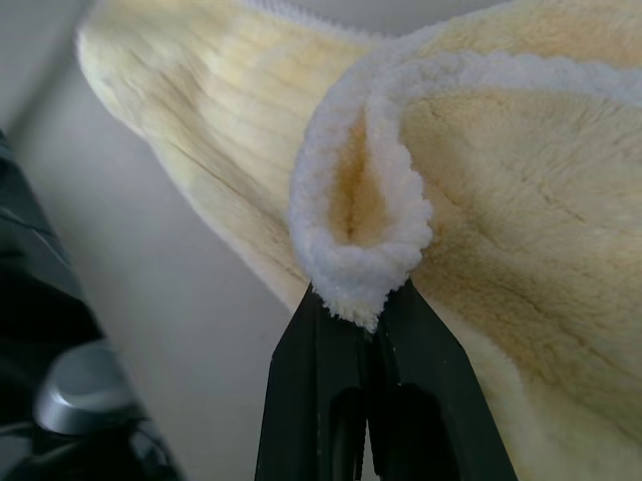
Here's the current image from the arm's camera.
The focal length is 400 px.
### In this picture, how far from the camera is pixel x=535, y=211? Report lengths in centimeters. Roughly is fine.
The depth is 8 centimeters.

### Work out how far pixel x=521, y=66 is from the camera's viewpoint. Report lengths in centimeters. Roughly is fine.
That's 9 centimeters.

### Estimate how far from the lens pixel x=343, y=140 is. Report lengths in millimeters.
Around 80 millimeters.

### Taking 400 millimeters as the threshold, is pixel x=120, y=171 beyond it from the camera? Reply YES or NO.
NO

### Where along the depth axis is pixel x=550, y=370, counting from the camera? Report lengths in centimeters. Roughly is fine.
Pixel x=550, y=370 sits about 8 centimeters away.

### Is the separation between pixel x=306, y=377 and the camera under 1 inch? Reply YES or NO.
NO

